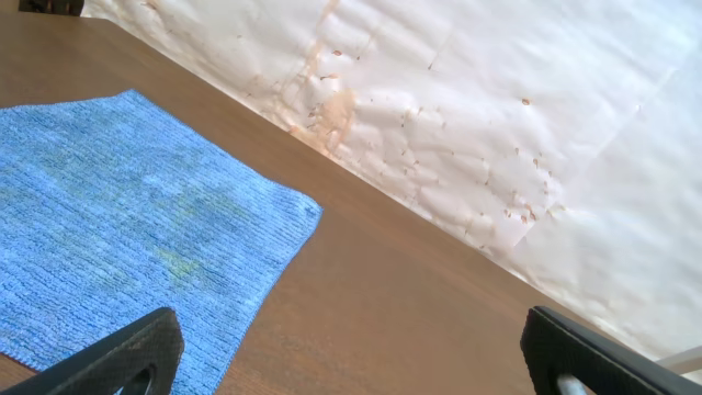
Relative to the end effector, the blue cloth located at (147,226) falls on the left.
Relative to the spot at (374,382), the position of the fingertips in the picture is higher.
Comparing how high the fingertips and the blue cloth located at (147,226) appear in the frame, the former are lower.
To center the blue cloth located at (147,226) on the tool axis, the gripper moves 18.6 cm to the left and 8.7 cm down.
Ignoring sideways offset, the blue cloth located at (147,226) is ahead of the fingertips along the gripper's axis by 18.6 cm.
